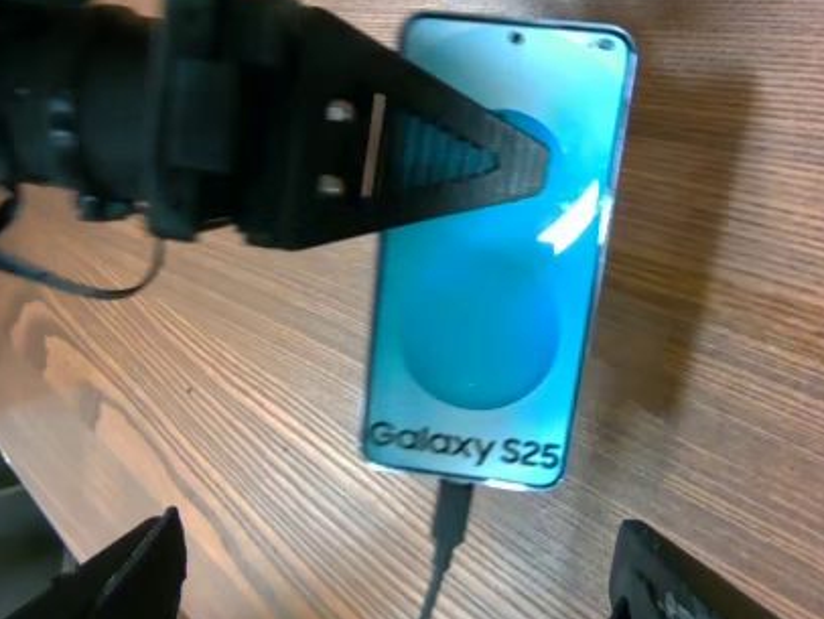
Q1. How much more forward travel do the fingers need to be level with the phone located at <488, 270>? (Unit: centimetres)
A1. It's 11.1 cm.

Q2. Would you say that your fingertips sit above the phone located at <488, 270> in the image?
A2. No.

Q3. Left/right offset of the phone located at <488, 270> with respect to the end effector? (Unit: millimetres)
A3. Approximately 26 mm to the right.

